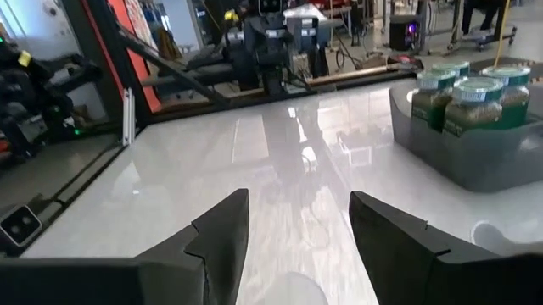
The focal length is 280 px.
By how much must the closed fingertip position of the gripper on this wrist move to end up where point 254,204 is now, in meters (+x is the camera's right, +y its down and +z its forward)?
(-0.034, 0.048, 0.253)

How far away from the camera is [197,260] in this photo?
0.06 meters

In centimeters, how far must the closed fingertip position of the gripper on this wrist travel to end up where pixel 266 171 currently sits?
32.3

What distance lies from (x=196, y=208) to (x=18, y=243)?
241mm

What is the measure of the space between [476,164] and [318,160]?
0.20 m

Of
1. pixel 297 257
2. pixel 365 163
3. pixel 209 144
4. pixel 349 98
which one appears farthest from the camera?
pixel 349 98

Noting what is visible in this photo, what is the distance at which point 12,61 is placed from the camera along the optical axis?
69.4 centimetres

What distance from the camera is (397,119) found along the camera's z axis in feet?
1.37

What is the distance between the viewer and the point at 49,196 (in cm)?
49.3

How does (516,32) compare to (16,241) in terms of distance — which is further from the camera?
(516,32)

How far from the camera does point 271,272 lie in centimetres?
25.9

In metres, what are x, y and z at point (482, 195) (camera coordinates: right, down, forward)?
(0.233, 0.046, 0.302)

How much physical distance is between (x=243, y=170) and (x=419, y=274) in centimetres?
39.3

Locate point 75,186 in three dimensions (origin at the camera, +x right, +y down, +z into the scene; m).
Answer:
(-0.368, 0.061, 0.509)

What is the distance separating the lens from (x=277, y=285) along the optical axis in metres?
0.25

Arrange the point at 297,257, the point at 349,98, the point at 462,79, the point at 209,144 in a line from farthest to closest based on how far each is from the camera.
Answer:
the point at 349,98 → the point at 209,144 → the point at 462,79 → the point at 297,257

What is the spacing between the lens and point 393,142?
0.44 m

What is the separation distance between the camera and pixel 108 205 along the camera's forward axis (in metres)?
0.43

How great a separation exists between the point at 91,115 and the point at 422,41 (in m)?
4.40

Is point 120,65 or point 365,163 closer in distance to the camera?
point 365,163

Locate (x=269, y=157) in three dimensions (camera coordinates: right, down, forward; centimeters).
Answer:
(-0.5, 0.5, 47.4)

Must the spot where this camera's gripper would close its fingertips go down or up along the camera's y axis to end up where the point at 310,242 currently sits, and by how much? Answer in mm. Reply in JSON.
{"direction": "down", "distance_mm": 73}

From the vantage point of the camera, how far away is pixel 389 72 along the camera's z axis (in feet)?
2.61

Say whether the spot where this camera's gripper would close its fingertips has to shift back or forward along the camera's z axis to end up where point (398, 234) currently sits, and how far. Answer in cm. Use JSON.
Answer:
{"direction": "back", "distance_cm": 3.6}

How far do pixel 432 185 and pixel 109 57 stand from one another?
761 mm

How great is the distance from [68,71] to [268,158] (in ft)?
3.02

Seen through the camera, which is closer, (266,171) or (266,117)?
(266,171)
